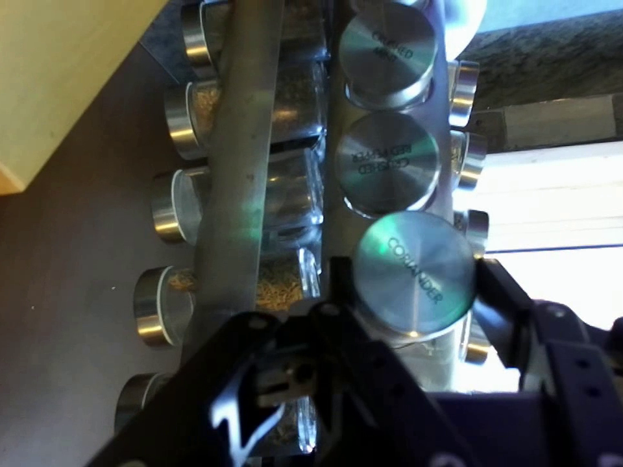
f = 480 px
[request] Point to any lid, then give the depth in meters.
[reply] (388, 161), 0.172 metres
